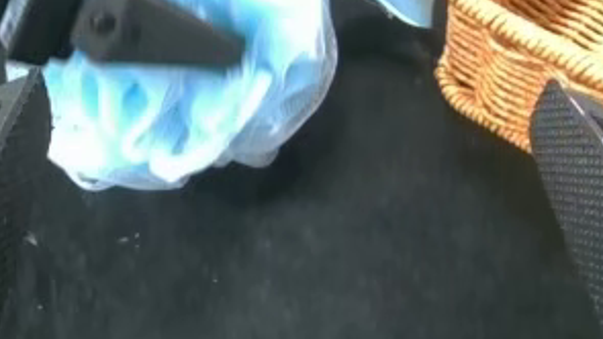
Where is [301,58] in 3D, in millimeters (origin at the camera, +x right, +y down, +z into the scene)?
(0, -42, 250)

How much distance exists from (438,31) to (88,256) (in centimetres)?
19.1

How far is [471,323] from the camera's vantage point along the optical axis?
0.248 meters

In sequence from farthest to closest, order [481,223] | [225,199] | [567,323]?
[225,199], [481,223], [567,323]

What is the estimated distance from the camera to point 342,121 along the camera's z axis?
30.0 cm

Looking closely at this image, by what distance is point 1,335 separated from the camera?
0.271 m

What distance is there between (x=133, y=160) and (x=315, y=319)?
9.3cm

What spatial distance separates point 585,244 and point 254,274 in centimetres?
17.2

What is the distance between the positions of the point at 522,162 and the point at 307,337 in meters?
0.113

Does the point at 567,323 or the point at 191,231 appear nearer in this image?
the point at 567,323

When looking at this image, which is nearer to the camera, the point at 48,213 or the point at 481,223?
the point at 481,223

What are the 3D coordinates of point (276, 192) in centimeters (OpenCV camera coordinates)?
(-1.1, 1.0, 28.7)

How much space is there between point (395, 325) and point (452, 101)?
0.102 m

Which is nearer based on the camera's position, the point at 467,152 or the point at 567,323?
the point at 567,323

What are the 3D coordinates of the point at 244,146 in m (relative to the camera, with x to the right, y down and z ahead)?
(-0.023, -0.009, 0.260)

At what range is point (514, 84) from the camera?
26.0 cm

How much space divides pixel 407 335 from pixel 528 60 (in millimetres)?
108

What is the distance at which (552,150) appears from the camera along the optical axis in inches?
4.93

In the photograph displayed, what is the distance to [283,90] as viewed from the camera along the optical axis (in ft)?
0.832

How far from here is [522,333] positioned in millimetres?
244

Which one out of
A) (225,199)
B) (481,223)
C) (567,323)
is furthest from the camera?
(225,199)

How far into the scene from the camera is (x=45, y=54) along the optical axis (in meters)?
0.218

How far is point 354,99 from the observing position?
12.01 inches
